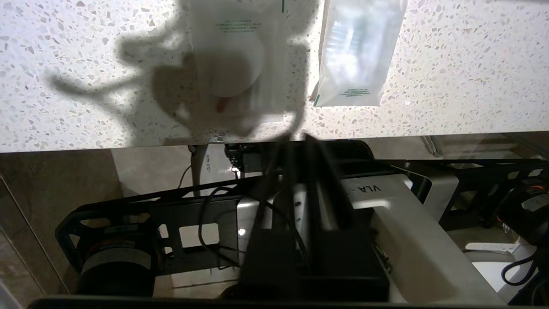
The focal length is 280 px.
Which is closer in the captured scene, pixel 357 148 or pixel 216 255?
pixel 216 255

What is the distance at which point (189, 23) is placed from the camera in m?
0.190

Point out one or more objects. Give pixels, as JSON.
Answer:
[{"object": "clear packet", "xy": [356, 51]}]

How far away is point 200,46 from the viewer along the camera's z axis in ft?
0.630

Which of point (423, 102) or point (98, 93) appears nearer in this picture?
point (98, 93)

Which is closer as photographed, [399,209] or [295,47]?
[295,47]

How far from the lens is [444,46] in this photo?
0.775 ft

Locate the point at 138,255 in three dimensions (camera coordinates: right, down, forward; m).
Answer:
(-0.169, 0.122, 0.347)

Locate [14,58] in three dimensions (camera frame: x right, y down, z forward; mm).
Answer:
(-167, -64, 180)

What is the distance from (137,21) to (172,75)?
4.0cm

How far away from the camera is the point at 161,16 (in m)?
0.184

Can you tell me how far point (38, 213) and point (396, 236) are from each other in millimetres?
790

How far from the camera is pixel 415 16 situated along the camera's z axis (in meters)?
0.217

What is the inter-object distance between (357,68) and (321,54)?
0.030 meters

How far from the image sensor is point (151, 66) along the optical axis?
20.0cm

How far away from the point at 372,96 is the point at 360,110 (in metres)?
0.021

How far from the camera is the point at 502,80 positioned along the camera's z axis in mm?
270

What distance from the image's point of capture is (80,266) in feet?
1.214
